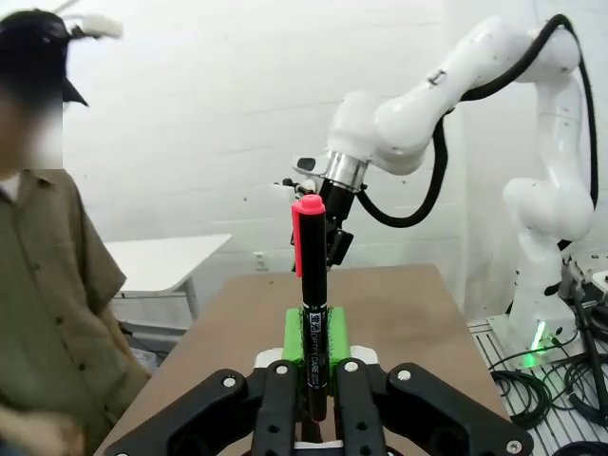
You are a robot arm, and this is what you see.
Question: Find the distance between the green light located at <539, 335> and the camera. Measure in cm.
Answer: 62

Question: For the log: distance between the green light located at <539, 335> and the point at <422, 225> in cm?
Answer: 112

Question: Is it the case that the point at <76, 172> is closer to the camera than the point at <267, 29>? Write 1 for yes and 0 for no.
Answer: 0

